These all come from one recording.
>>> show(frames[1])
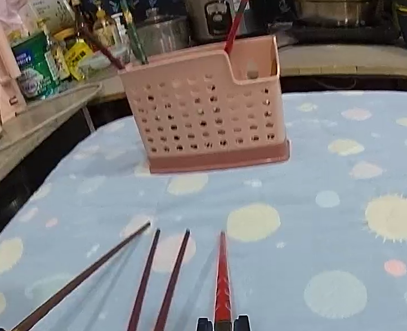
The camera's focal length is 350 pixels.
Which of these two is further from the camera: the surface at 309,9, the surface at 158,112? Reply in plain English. the surface at 309,9
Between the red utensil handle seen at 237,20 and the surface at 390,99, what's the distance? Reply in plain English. Straight line: 0.318 metres.
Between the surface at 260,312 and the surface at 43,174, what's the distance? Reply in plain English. Around 0.676 metres, point to point.
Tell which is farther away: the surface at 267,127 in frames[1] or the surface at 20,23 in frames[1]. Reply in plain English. The surface at 20,23 in frames[1] is further.
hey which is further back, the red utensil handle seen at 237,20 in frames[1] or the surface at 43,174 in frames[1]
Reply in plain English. The surface at 43,174 in frames[1] is further.
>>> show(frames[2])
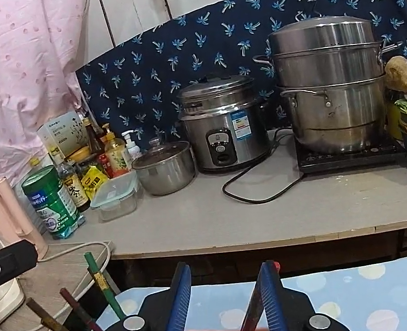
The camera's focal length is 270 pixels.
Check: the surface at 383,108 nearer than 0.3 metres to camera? no
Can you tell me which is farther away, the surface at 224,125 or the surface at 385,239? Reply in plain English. The surface at 224,125 is the farther one.
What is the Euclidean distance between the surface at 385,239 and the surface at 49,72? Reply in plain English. Somewhere around 1.241 metres.
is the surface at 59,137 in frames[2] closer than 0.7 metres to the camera no
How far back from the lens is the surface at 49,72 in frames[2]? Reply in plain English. The depth is 0.926 metres.
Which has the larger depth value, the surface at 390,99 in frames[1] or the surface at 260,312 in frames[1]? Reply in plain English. The farther one is the surface at 390,99 in frames[1].
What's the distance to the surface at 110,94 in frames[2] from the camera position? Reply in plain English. About 1.128 metres from the camera.
